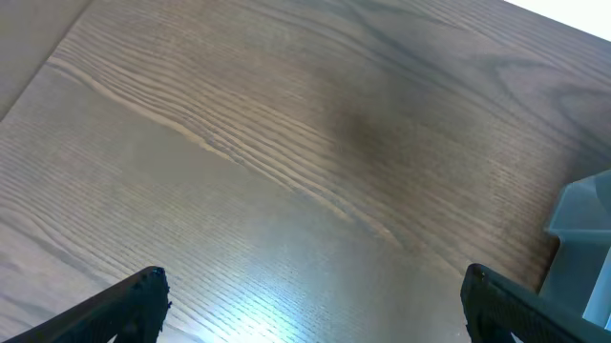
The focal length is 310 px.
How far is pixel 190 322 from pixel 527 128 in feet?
1.474

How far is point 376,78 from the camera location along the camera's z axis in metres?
0.389

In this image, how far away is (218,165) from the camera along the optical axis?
14.60 inches

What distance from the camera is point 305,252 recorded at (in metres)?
0.346

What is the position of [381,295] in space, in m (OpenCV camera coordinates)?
(0.080, 0.134, 0.335)

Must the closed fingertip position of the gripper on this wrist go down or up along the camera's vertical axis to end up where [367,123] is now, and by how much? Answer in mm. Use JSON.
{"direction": "up", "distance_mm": 93}

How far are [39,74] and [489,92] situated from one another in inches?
22.82

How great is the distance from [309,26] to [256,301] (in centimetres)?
34.7

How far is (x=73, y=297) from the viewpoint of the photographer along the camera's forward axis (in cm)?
34.4

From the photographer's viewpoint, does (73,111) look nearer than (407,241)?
No

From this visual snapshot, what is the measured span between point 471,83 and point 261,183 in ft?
0.943

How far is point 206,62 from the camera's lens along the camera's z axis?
1.316 ft

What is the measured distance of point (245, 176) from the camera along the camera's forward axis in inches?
14.45

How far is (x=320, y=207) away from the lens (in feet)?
1.170

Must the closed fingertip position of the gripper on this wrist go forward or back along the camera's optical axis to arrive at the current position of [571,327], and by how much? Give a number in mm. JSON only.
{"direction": "back", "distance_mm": 37}

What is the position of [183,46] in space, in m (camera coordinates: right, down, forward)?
(-0.164, -0.167, 0.407)

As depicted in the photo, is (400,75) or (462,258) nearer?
(462,258)

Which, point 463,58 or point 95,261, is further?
point 463,58

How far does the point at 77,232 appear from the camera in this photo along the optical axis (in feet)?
1.179

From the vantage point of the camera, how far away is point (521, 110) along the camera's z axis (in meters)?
0.374

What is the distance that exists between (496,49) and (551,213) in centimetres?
21.3

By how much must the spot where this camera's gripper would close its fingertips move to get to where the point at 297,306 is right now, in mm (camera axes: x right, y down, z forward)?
(-10, 111, 239)

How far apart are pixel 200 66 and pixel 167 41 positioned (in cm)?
6.0

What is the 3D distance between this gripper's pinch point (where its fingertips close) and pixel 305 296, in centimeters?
26.2

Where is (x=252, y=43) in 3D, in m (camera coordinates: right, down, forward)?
(-0.072, -0.170, 0.405)
